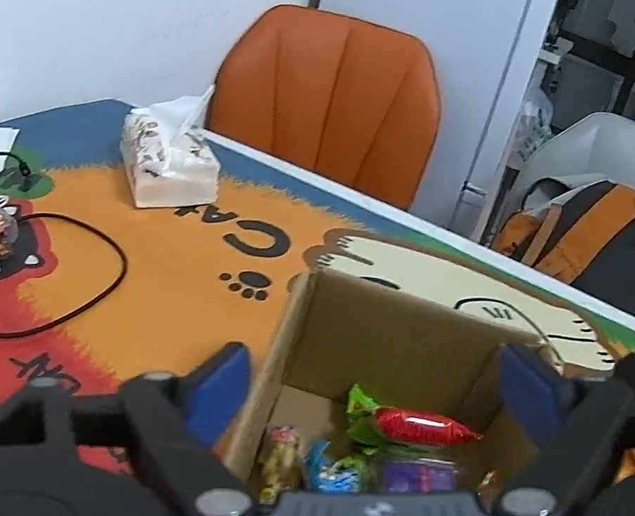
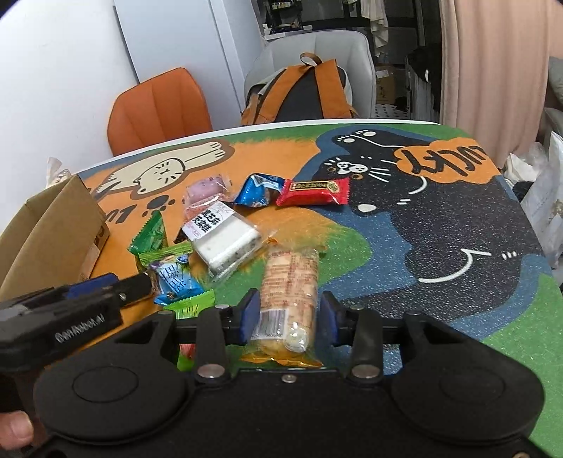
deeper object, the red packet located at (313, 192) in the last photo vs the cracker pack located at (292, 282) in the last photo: red packet
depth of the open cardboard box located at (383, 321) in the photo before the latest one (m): 0.310
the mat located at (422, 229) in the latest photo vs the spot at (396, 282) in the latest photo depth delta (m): 0.031
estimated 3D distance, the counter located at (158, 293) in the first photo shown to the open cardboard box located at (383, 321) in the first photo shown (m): 0.199
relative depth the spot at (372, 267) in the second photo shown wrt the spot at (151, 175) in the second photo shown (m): -0.219
